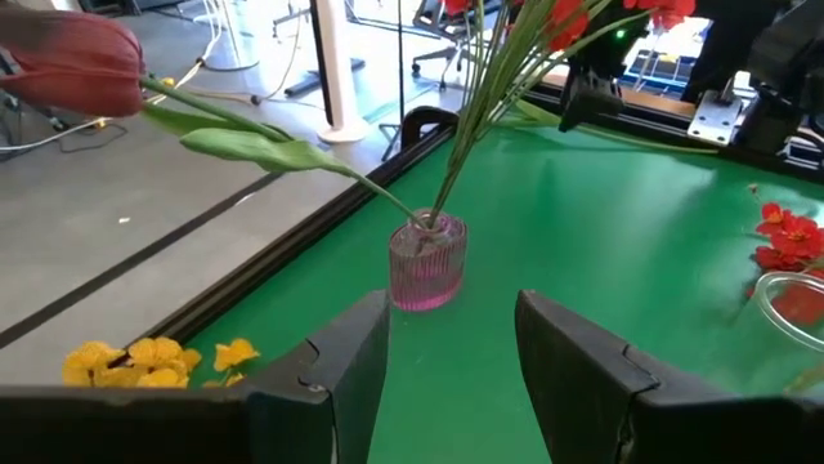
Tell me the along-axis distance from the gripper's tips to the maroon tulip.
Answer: approx. 2.7 inches
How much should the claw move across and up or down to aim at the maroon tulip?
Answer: 5.2 inches left; 2.6 inches up
